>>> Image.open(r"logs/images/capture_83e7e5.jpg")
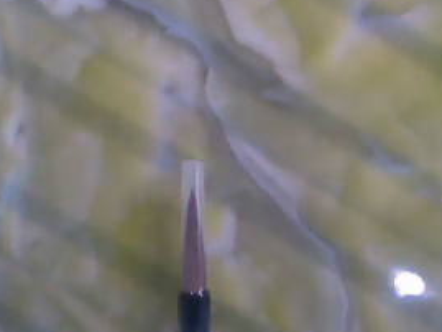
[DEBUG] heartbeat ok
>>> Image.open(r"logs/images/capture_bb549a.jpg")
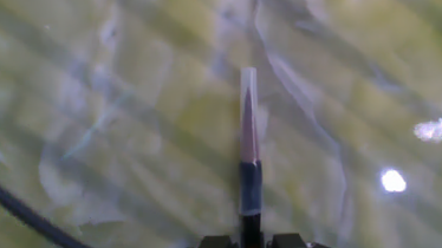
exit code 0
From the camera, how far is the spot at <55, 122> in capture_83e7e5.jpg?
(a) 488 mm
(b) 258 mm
b
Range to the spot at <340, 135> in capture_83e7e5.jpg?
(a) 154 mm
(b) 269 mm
b
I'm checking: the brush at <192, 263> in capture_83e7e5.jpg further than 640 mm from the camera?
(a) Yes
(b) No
b
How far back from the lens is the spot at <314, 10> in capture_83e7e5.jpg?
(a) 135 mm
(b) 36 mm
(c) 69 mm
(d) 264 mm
d
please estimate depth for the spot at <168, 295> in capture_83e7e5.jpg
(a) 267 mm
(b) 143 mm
a
